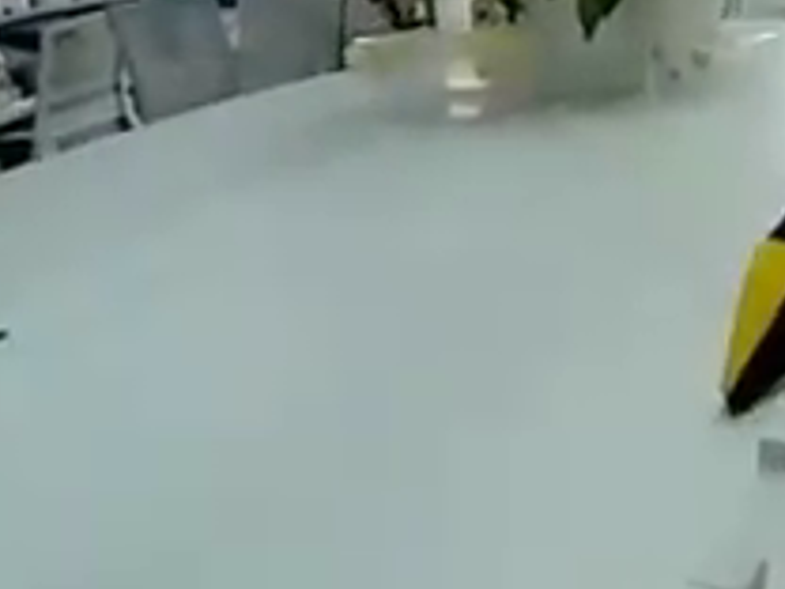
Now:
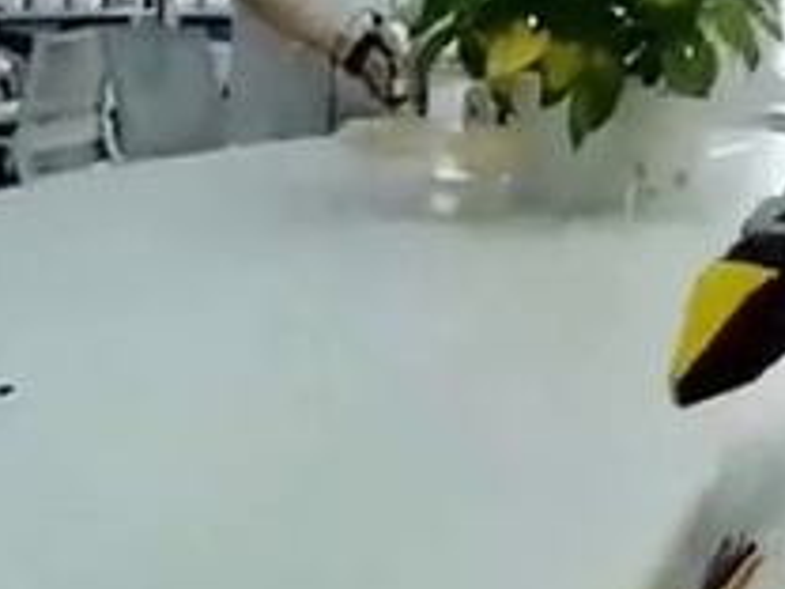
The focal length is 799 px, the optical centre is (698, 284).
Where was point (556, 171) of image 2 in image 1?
[571, 64]
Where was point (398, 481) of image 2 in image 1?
[413, 379]
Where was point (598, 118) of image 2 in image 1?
[607, 4]
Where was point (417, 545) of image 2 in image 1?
[433, 445]
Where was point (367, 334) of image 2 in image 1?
[383, 240]
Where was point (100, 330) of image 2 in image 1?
[104, 278]
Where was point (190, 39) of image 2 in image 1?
[199, 6]
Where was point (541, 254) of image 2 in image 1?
[566, 147]
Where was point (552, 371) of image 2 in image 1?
[582, 252]
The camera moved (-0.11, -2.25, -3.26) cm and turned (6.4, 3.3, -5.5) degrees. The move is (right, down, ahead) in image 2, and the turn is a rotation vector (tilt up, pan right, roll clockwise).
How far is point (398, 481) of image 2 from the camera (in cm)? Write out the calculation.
Match in image 1: (413, 379)
Lens distortion: too large to triangulate
Depth by eye: about 26.2 cm
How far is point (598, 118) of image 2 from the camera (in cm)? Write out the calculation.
Match in image 1: (607, 4)
Lens distortion: too large to triangulate
Depth by eye: about 69.5 cm
